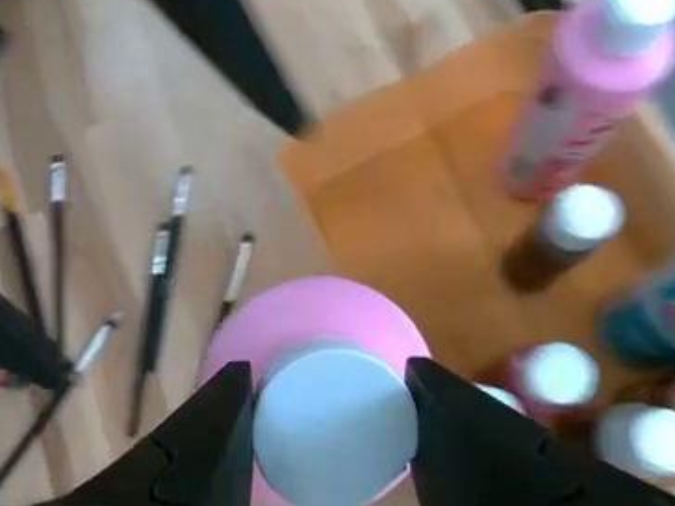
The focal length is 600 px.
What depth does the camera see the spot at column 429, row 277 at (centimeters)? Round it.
39 cm

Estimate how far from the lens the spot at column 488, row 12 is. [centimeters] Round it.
44 cm

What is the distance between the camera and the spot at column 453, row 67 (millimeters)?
362 mm

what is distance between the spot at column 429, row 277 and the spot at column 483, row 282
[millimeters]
33 mm

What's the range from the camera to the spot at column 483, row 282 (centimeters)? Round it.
39 cm

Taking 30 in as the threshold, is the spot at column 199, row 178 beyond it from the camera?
no

